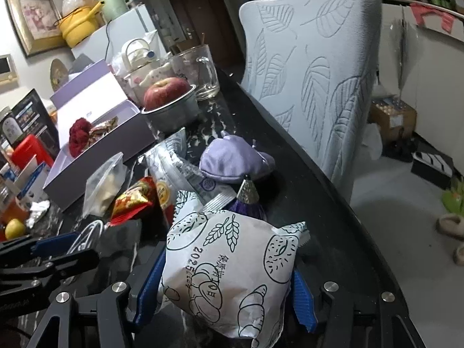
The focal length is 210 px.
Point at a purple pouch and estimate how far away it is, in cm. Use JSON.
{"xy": [233, 160], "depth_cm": 15.9}
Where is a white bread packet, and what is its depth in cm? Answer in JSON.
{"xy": [230, 263], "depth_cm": 8.4}
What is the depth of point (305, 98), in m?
0.332
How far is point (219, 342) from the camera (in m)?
0.103
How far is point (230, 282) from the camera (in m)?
0.078
